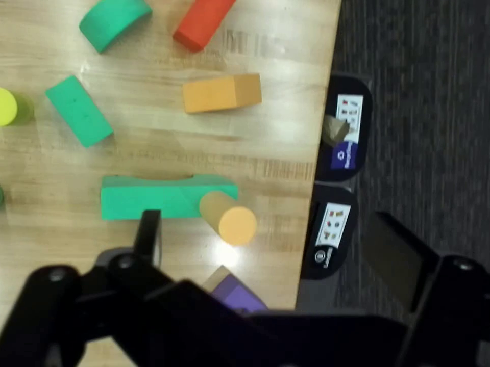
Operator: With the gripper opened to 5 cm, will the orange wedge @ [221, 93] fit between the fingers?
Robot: yes
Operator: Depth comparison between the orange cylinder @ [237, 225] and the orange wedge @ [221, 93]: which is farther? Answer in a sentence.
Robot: Of the two, the orange cylinder @ [237, 225] and the orange wedge @ [221, 93], the farther is the orange wedge.
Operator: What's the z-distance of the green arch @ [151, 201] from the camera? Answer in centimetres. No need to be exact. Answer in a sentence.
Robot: Relative to the camera, the green arch @ [151, 201] sits at a depth of 40 cm.
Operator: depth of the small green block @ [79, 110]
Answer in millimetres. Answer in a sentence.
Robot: The small green block @ [79, 110] is at a depth of 409 mm.
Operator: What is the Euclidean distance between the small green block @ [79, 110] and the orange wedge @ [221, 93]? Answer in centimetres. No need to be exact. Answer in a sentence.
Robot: Taking depth into account, the small green block @ [79, 110] and the orange wedge @ [221, 93] are 16 cm apart.
